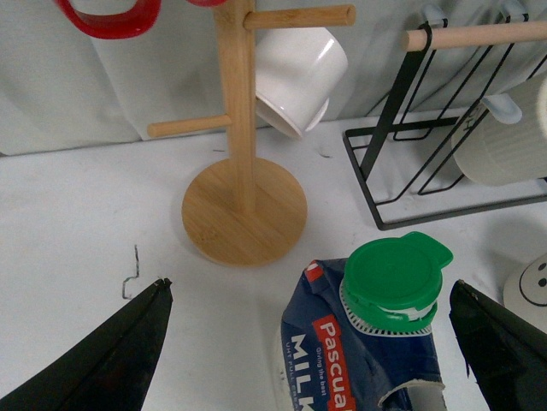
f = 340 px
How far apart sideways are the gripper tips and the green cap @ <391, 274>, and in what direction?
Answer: right 29 millimetres
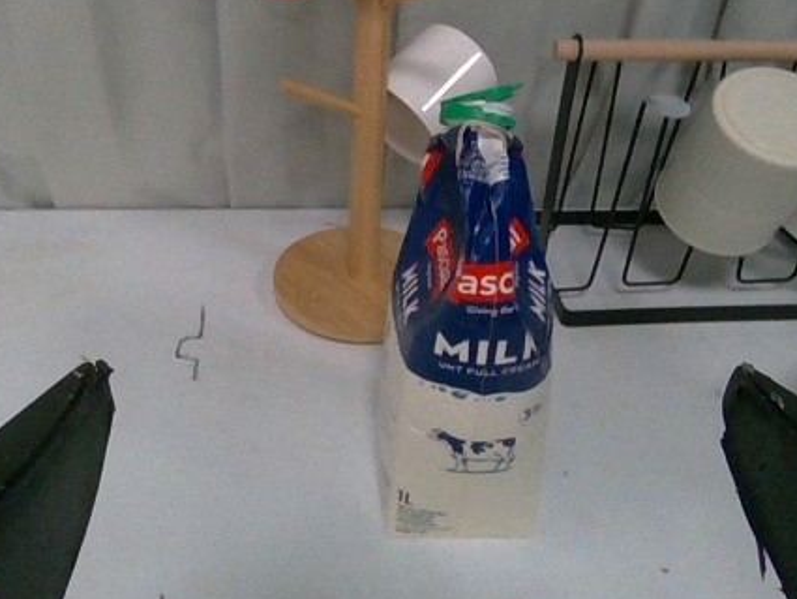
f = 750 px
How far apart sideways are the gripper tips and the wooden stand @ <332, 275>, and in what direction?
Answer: left 10 millimetres
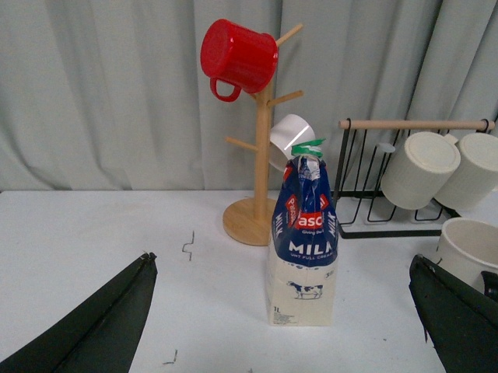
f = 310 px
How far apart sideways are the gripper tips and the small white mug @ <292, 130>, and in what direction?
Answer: right 59 millimetres
